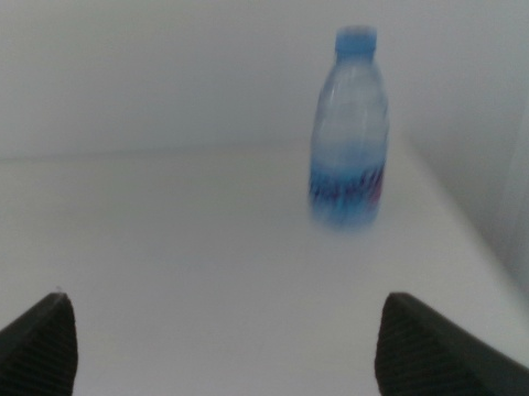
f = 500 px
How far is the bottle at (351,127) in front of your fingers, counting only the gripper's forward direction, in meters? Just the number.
0.304
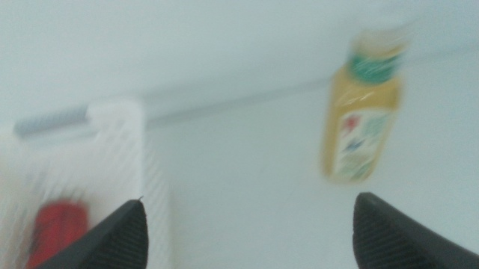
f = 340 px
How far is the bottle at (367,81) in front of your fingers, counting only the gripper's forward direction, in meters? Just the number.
0.191
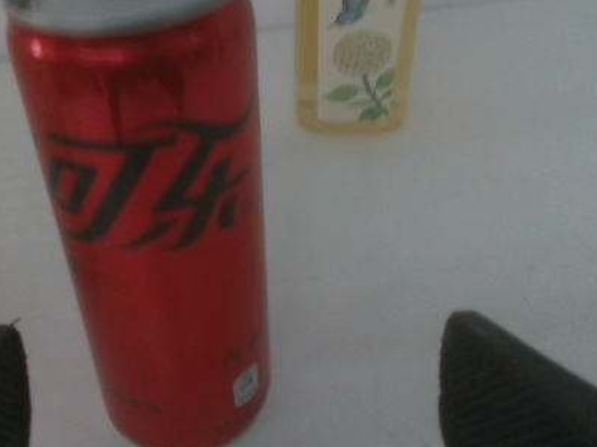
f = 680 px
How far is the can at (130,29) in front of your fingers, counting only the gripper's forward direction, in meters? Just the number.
0.030
